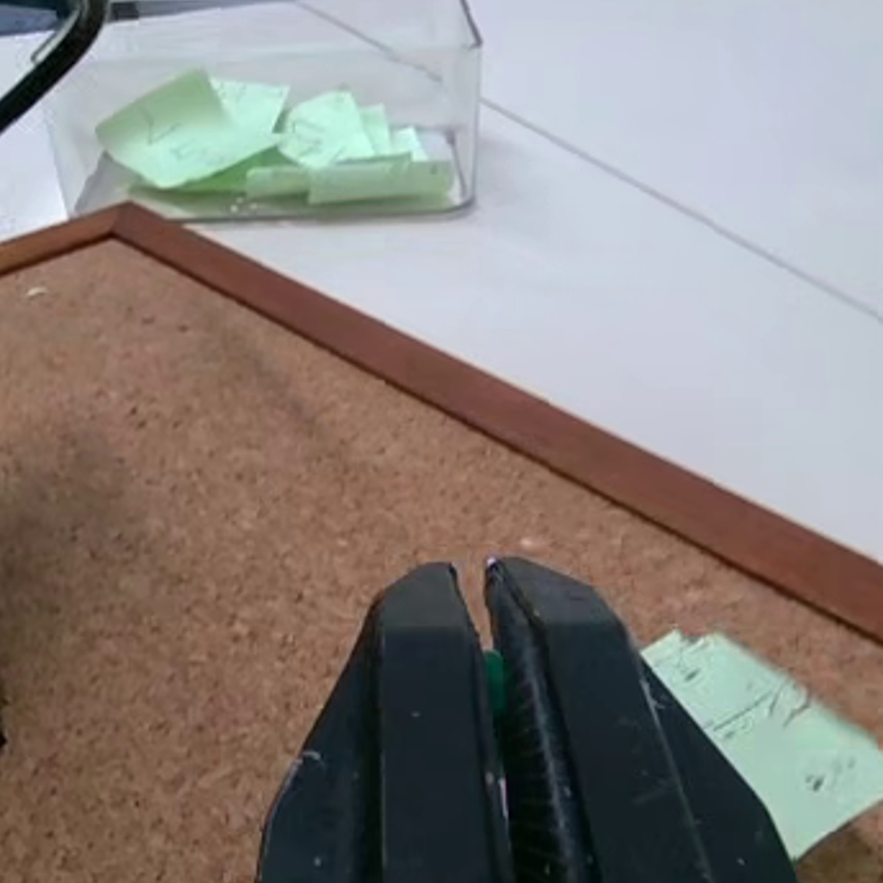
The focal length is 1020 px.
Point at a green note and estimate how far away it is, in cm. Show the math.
Pixel: (175, 137)
Opposite edges: (162, 89), (207, 178)
Apparent span = sqrt((207 - 162)^2 + (178 - 89)^2) = 100 px
Real span: about 3.5 cm
Distance = focal length * real span / apparent span = 1020 * 3.5 / 100 = 35.7 cm
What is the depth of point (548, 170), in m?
0.375
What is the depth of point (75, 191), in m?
0.345
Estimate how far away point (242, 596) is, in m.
0.183
